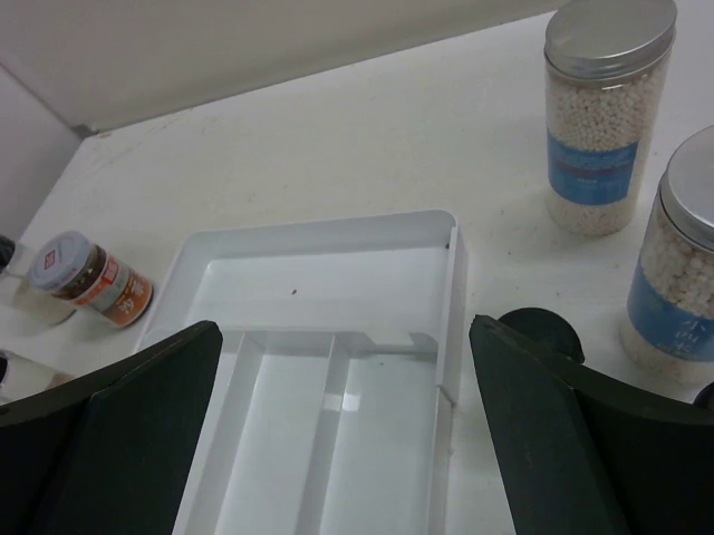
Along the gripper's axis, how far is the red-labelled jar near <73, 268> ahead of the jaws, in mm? 172
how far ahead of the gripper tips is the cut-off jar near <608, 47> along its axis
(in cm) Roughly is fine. 13
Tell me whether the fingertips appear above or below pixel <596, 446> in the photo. above
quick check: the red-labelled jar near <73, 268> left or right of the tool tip left
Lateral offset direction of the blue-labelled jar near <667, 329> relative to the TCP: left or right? right
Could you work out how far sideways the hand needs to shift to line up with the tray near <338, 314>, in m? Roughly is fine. 0.01 left
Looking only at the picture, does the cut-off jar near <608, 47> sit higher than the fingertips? yes
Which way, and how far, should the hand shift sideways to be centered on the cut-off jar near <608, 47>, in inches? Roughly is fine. 5 right
